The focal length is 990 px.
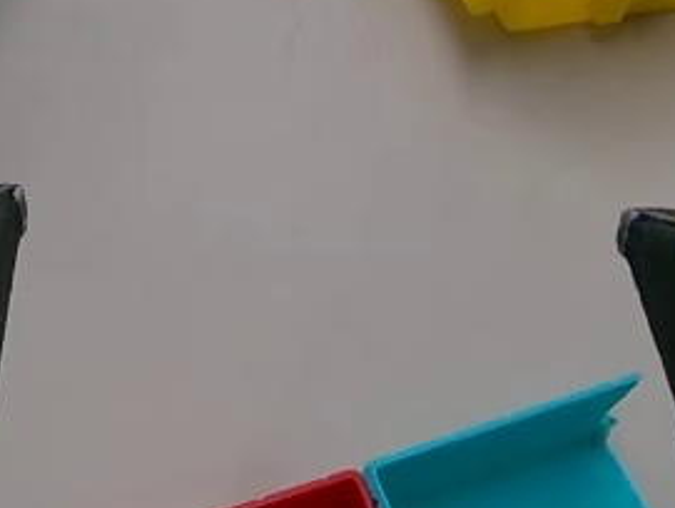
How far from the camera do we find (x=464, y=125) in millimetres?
315

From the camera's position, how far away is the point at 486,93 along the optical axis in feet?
1.064

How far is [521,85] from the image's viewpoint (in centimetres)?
32.7

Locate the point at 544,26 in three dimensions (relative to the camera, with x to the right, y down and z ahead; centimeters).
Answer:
(7.0, -7.8, 33.6)

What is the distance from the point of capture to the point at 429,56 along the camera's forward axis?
33.1 centimetres

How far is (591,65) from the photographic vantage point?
0.336m

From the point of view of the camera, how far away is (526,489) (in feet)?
0.781

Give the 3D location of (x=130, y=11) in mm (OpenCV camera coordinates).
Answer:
(-71, -83, 328)

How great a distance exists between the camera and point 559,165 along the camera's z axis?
30.9cm

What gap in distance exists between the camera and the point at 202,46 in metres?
0.322

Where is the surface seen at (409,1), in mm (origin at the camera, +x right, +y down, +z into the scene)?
(25, -90, 347)

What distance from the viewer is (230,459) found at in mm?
239
